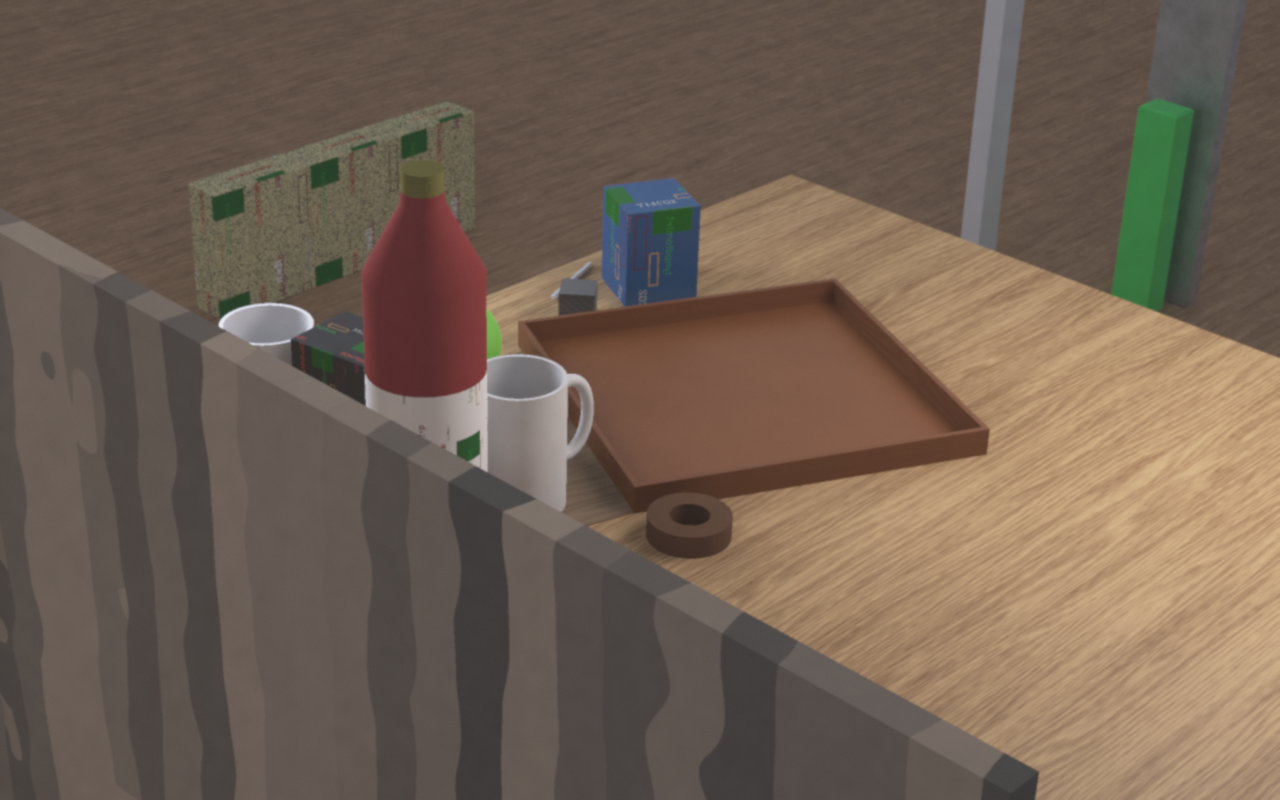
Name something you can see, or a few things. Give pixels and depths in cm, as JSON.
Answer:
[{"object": "tray", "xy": [751, 392], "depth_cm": 188.3}, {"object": "mug", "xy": [533, 424], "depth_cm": 164.2}]

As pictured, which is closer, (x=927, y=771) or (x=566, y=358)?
(x=927, y=771)

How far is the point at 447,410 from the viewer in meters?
1.546

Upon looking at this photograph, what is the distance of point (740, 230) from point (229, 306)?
5.796 ft

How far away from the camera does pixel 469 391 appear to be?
155.2 centimetres

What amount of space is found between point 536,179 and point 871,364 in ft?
8.211

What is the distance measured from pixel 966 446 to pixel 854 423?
0.101 meters

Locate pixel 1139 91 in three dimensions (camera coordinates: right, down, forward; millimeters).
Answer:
(1130, -698, 4923)

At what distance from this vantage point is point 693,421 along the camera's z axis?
1.834 metres

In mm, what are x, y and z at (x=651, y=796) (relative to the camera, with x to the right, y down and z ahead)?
(5, 190, 1040)

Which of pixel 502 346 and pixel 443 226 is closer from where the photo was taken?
pixel 443 226

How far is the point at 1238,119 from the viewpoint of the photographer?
4785 millimetres

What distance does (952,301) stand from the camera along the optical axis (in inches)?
81.18

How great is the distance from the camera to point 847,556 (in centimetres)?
166.1

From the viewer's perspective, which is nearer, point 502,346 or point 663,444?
point 663,444

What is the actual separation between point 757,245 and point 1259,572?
0.679 meters

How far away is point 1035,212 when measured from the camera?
4296 millimetres

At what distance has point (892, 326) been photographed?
201.1 cm
